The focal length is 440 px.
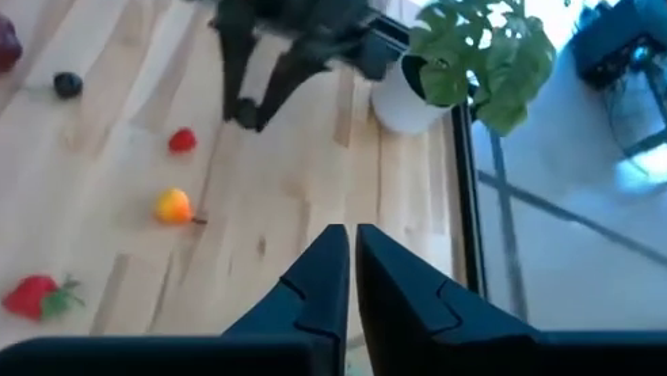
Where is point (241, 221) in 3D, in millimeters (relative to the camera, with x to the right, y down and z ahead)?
(-93, 34, 447)

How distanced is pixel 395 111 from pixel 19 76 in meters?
0.418

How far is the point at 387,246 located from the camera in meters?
0.092

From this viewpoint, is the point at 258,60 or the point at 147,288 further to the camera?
the point at 258,60

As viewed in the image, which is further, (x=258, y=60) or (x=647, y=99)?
(x=647, y=99)

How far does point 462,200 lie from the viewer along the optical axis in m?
0.630

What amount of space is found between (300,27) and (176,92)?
209 mm

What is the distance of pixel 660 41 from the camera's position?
2926mm

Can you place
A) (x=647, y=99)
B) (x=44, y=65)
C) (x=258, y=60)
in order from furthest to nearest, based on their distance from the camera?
1. (x=647, y=99)
2. (x=258, y=60)
3. (x=44, y=65)

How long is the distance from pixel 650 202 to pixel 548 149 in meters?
0.917

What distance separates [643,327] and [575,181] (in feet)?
2.615

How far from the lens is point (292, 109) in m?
0.546

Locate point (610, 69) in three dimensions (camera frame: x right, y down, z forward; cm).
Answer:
(196.4, -83.7, 313.9)

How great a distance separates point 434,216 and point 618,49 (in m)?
3.181

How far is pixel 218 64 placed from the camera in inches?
20.44

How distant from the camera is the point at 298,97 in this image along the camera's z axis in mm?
561

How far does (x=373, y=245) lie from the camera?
0.304 feet

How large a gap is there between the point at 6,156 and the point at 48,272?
107mm

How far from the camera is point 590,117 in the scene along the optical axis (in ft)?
9.795

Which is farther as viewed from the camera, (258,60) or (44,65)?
(258,60)

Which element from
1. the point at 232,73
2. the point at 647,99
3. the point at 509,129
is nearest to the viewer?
the point at 232,73

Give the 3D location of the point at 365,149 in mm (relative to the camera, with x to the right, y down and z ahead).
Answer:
(41, -50, 580)

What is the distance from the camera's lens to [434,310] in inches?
2.60
